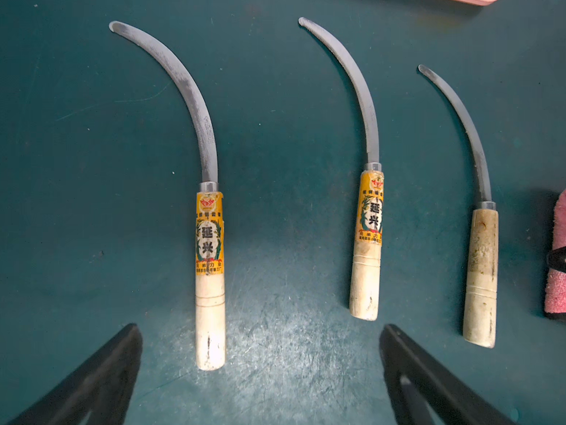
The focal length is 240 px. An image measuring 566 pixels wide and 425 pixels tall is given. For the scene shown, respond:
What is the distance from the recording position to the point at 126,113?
0.193 metres

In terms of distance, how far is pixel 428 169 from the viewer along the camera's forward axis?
0.278m

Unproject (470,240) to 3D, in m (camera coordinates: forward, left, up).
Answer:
(0.281, -0.198, -0.028)

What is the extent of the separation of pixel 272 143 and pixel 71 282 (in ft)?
0.645

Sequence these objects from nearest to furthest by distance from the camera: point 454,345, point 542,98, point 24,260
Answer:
point 24,260 → point 454,345 → point 542,98

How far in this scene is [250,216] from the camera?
21.8 centimetres

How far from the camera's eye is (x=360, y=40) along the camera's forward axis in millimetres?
267

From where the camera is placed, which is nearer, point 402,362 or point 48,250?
point 402,362

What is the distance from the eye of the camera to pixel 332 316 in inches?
9.17

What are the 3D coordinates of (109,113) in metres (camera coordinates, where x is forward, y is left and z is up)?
(0.190, 0.147, 0.078)

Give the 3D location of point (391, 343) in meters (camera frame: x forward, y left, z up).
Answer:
(0.093, -0.038, -0.044)

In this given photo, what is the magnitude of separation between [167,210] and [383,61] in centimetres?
26.7

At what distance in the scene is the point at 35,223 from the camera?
6.66 inches

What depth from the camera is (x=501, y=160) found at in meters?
0.309

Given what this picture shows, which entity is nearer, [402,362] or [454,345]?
[402,362]

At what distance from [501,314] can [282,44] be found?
1.157 ft

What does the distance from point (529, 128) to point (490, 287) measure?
0.204 metres

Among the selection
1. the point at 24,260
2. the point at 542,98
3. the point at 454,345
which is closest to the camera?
the point at 24,260

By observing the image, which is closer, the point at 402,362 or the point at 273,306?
the point at 402,362

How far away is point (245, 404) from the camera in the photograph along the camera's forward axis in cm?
20.3

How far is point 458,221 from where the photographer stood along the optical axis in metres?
0.283

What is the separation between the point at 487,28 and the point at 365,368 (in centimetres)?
39.8

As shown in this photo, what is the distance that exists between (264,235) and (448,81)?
27.2 cm
